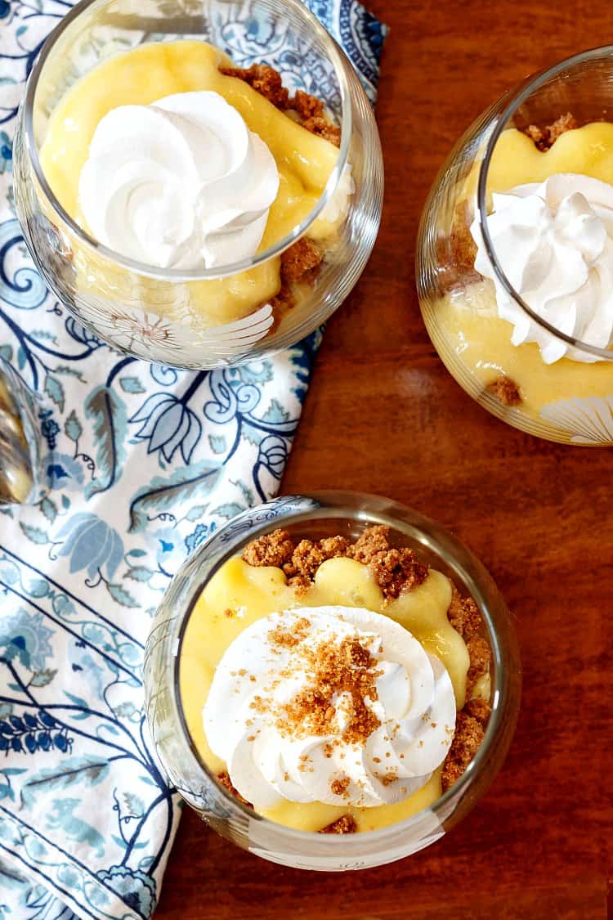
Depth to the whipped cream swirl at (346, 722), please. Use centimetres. 33.6 cm from the camera.
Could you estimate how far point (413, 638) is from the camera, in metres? 0.344 m, roughly.
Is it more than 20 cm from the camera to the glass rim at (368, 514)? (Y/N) Y
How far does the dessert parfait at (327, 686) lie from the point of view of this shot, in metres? The dessert parfait at (327, 686) sits about 0.336 m away.
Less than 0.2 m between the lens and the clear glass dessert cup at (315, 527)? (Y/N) N
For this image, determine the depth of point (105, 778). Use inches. About 15.0 in.
